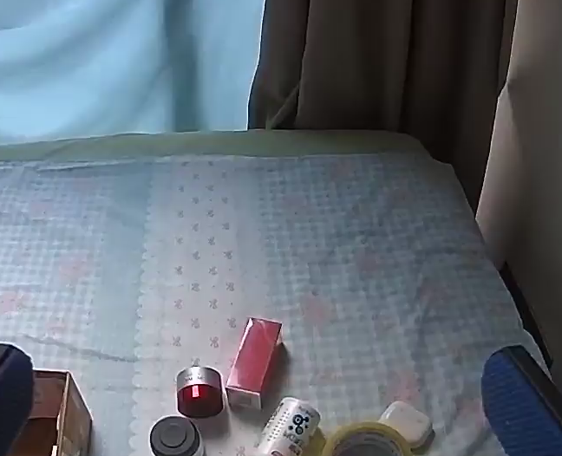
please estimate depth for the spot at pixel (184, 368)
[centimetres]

Its depth is about 63.9 centimetres.

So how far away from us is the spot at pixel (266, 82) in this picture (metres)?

Maybe 1.014 metres.

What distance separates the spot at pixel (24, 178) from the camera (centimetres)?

The depth is 89.5 centimetres.

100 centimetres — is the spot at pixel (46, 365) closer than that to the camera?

Yes

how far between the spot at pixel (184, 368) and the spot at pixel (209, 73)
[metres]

That's roughly 0.748 metres.

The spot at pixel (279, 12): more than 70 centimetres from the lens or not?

Yes

